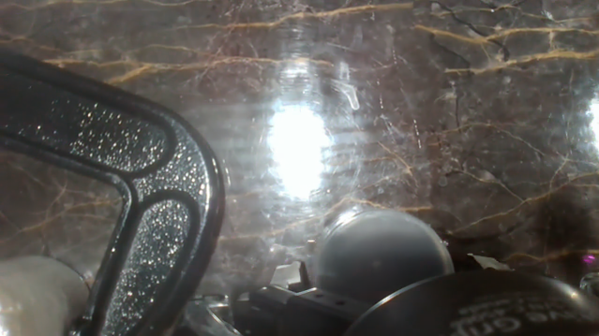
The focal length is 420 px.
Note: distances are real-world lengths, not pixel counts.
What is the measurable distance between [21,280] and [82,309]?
1.26 inches

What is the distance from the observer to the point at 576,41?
21.7cm

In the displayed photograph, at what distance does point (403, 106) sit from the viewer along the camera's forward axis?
0.712 ft

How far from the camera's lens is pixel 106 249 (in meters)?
0.218

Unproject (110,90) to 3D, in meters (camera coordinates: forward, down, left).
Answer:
(0.211, -0.038, 0.093)

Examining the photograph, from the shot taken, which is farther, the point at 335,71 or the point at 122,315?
the point at 335,71

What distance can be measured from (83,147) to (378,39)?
0.156 meters

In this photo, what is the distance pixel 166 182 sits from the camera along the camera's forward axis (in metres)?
0.203

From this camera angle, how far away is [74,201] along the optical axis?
0.721 ft

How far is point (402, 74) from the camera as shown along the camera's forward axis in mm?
219

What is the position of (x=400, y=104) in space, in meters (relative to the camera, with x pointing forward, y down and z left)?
(0.217, -0.033, -0.052)

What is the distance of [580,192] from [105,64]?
25.1 cm

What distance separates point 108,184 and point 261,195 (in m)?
0.078

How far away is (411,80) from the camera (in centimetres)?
21.8

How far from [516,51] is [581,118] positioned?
4.7 centimetres

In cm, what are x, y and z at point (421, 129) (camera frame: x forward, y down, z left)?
(21.6, -2.0, -6.2)

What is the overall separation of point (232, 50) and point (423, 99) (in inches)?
4.01

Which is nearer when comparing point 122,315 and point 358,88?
point 122,315

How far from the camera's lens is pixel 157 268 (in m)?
0.199

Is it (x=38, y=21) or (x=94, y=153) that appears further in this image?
(x=38, y=21)

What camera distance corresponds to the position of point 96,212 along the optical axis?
0.718ft
